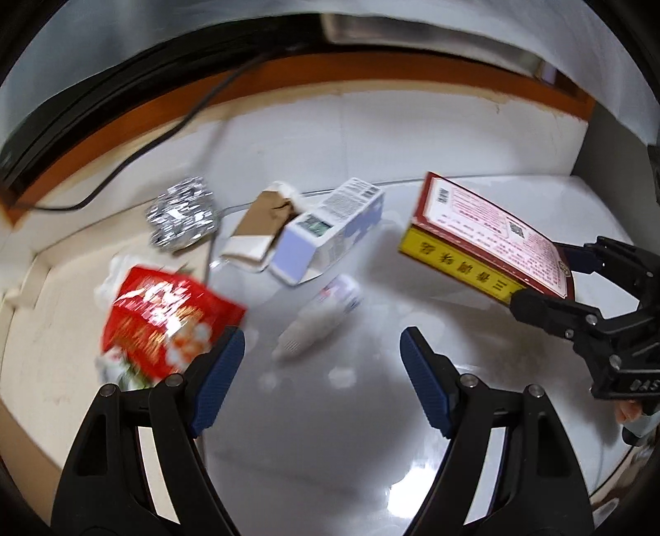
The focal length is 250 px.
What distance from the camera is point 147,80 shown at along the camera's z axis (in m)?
0.155

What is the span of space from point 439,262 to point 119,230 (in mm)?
374

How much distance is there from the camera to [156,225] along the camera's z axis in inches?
8.14

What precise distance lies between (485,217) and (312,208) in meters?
0.132

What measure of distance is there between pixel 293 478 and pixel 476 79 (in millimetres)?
401

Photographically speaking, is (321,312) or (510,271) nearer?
(510,271)

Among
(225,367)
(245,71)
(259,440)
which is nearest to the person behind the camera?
(225,367)

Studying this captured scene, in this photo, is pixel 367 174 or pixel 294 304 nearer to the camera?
pixel 294 304

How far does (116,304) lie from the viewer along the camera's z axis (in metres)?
0.143

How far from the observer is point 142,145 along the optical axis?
200 mm

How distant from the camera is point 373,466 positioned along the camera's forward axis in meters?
0.113

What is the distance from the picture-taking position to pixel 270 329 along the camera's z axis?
18.0 centimetres

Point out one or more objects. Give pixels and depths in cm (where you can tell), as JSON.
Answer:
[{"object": "foil ball", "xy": [182, 219], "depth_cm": 21.7}, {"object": "brown paper cup sleeve", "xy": [260, 227], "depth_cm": 20.8}, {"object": "small white bottle", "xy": [318, 318], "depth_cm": 18.0}, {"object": "beige counter", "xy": [41, 351]}, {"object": "red snack bag", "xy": [165, 322], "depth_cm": 14.7}, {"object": "black cable", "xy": [136, 153]}]

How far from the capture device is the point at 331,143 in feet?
0.819

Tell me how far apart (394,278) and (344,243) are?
5.0 centimetres

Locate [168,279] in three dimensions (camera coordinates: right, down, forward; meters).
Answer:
(-0.117, 0.014, 0.165)

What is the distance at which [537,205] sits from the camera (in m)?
0.232

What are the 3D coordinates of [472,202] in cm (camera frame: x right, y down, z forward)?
(8.6, -3.4, 12.8)
